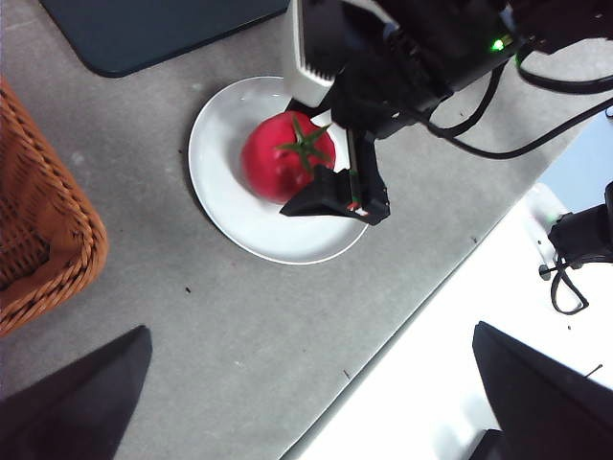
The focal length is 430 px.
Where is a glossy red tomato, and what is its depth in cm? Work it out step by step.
Position in the image: (283, 158)
Edge pixels: (246, 181), (321, 127)
Size in the image = √((321 − 246)² + (181 − 127)²) = 92 px
True size ≈ 8.1 cm
Depth = focal length × true size ÷ size in the image = 430 × 8.1 ÷ 92 = 37.9 cm
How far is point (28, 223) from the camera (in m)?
0.318
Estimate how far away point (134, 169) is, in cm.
36.8
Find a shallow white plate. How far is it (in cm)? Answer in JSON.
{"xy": [231, 211], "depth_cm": 38.8}
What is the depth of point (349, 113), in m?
0.309
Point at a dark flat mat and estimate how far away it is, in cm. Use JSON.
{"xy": [162, 29], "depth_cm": 40.8}
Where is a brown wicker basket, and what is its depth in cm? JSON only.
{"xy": [39, 220], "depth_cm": 31.1}
